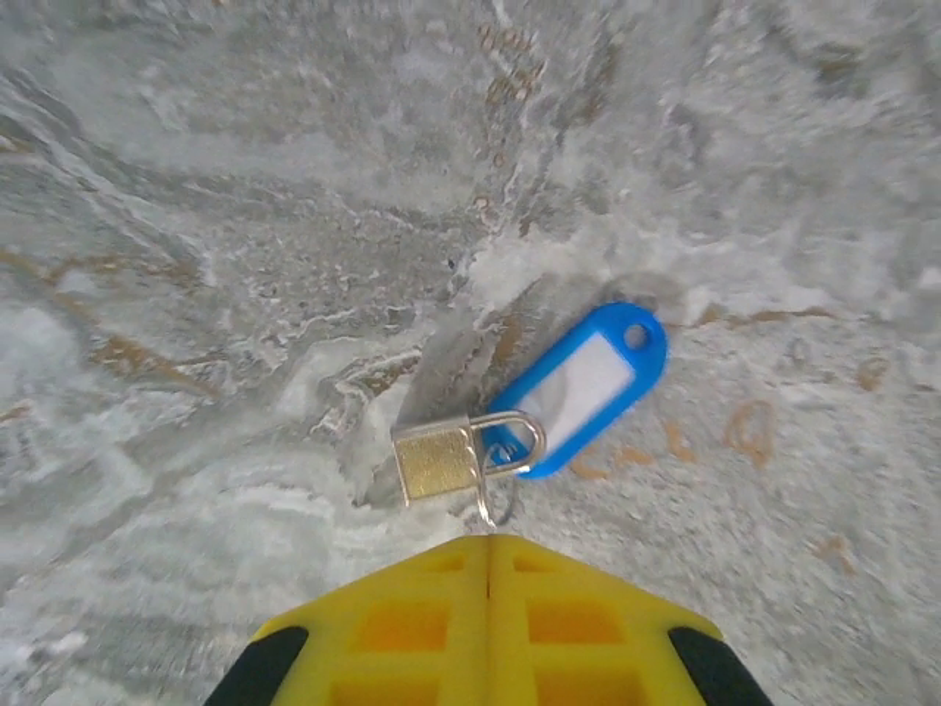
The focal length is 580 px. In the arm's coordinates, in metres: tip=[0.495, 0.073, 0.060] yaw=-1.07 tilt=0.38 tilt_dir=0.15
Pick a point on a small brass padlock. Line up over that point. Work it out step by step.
Small brass padlock: at (438, 455)
Going straight down, the gripper lands at: (464, 496)
Offset right in the image ~ -0.006 m
Offset up in the image ~ 0.010 m
Image right, in the arm's axes = (cos(yaw), sin(yaw)) = (cos(-1.07), sin(-1.07)) = (0.480, -0.877)
Image up, in the arm's axes = (-sin(yaw), cos(yaw)) = (0.877, 0.480)
Move = offset right * image right + offset up * image up = -0.006 * (0.480, -0.877) + 0.010 * (0.877, 0.480) = (0.006, 0.010) m
Goal = tip + move = (0.495, 0.073) + (0.006, 0.010) = (0.501, 0.083) m
Length of the move = sqrt(0.006**2 + 0.010**2) = 0.012 m
Lined up already (within 0.02 m)? 0.012 < 0.02, so yes
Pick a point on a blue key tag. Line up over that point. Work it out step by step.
Blue key tag: at (606, 364)
Going straight down, the gripper lands at: (464, 496)
Offset right in the image ~ 0.033 m
Offset up in the image ~ 0.029 m
Image right, in the arm's axes = (cos(yaw), sin(yaw)) = (cos(-1.07), sin(-1.07)) = (0.480, -0.877)
Image up, in the arm's axes = (-sin(yaw), cos(yaw)) = (0.877, 0.480)
Move = offset right * image right + offset up * image up = 0.033 * (0.480, -0.877) + 0.029 * (0.877, 0.480) = (0.041, -0.015) m
Goal = tip + move = (0.495, 0.073) + (0.041, -0.015) = (0.536, 0.058) m
Length of the move = sqrt(0.041**2 + (-0.015)**2) = 0.044 m
Lined up already (within 0.02 m)? 0.044 >= 0.02, so no
